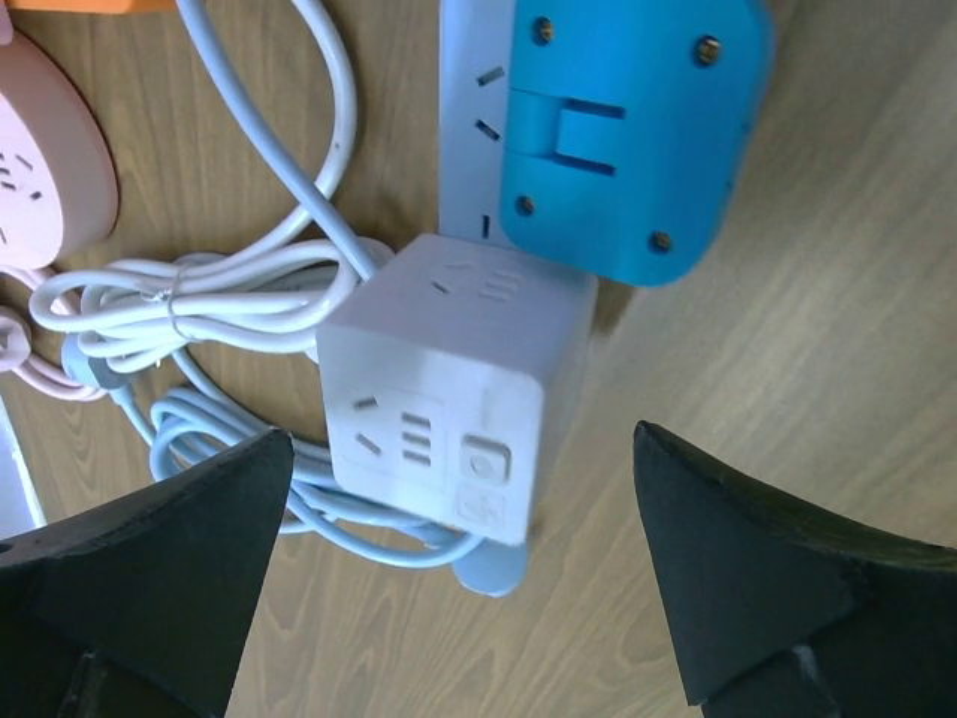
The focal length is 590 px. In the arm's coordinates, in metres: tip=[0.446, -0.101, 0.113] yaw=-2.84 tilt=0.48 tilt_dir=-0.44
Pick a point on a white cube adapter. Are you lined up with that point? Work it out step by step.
White cube adapter: pixel (453, 355)
Going straight down, the gripper lands at: (460, 439)
Offset right in the image: about 0.001 m
Offset up in the image: about 0.026 m
Image right, in the arm's axes = (cos(yaw), sin(yaw)) = (cos(-2.84), sin(-2.84)) = (-0.955, -0.297)
Image up, in the arm's axes = (-sin(yaw), cos(yaw)) = (0.297, -0.955)
Move = offset right * image right + offset up * image up = 0.001 * (-0.955, -0.297) + 0.026 * (0.297, -0.955) = (0.007, -0.025) m
New position = tip + move = (0.446, -0.101) + (0.007, -0.025) = (0.453, -0.126) m
Distance to move = sqrt(0.007^2 + (-0.025)^2) = 0.026 m
Lined up (within 0.02 m)? 0.026 >= 0.02, so no
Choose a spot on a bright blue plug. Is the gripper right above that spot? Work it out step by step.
Bright blue plug: pixel (636, 96)
Going straight down, the gripper lands at: (460, 439)
Offset right in the image: about 0.030 m
Offset up in the image: about 0.077 m
Image right, in the arm's axes = (cos(yaw), sin(yaw)) = (cos(-2.84), sin(-2.84)) = (-0.955, -0.297)
Image up, in the arm's axes = (-sin(yaw), cos(yaw)) = (0.297, -0.955)
Move = offset right * image right + offset up * image up = 0.030 * (-0.955, -0.297) + 0.077 * (0.297, -0.955) = (-0.006, -0.082) m
New position = tip + move = (0.446, -0.101) + (-0.006, -0.082) = (0.440, -0.183) m
Distance to move = sqrt((-0.006)^2 + (-0.082)^2) = 0.082 m
Lined up (within 0.02 m)? 0.082 >= 0.02, so no
